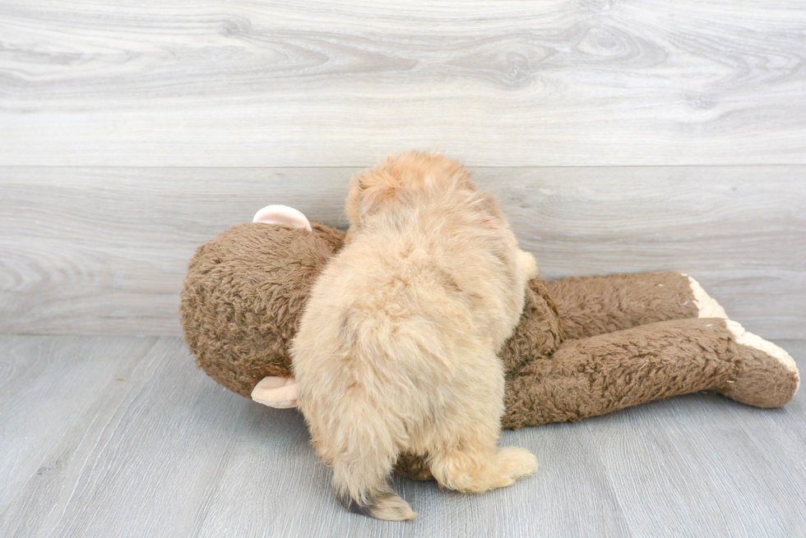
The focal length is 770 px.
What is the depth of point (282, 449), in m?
0.601
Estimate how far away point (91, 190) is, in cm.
70.5
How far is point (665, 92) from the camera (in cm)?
65.7
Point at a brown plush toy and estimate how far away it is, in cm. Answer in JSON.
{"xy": [541, 354], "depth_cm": 60.9}
